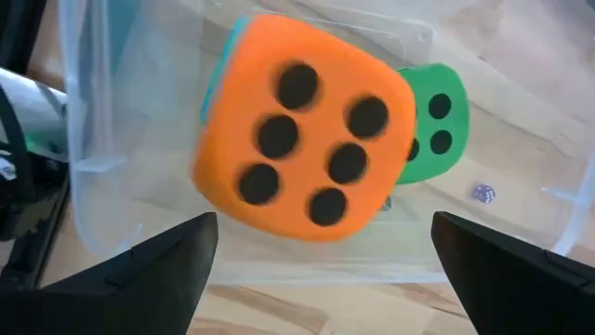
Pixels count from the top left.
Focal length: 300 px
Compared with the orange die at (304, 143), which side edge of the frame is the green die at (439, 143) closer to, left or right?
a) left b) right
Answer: b) right
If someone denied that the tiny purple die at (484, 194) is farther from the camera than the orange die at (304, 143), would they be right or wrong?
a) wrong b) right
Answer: a) wrong
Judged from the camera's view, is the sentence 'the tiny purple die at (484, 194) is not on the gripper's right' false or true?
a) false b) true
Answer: a) false
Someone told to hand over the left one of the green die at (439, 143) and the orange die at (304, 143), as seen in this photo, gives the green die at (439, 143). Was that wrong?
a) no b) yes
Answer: b) yes
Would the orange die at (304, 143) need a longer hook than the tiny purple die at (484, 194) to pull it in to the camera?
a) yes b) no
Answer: b) no
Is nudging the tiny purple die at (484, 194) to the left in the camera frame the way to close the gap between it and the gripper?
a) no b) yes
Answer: b) yes
